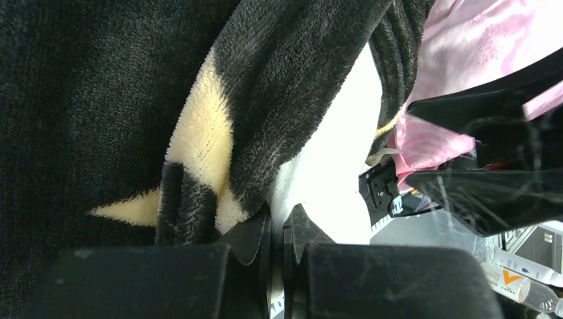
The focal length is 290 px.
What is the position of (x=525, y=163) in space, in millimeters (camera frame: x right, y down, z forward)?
(196, 3, 228)

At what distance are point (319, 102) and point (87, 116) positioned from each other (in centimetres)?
9.9

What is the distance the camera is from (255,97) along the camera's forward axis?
0.361 ft

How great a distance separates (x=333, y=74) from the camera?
10.8cm

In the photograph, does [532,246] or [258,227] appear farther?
[532,246]

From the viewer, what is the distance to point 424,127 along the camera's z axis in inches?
17.81

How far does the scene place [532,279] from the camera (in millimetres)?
748

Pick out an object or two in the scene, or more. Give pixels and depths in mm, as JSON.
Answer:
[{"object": "pillowcase", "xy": [279, 80], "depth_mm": 109}]

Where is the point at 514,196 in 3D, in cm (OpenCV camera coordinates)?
(16.3, 2.6, 19.8)

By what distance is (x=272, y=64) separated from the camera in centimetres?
10.9

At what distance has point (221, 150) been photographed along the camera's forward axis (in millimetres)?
108

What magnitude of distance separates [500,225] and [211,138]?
9.00 inches

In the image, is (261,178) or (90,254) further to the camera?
(261,178)

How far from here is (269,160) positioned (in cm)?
10.7

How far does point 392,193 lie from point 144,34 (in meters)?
0.516

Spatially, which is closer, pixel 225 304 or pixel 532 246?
pixel 225 304

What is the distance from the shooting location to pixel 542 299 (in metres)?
0.692
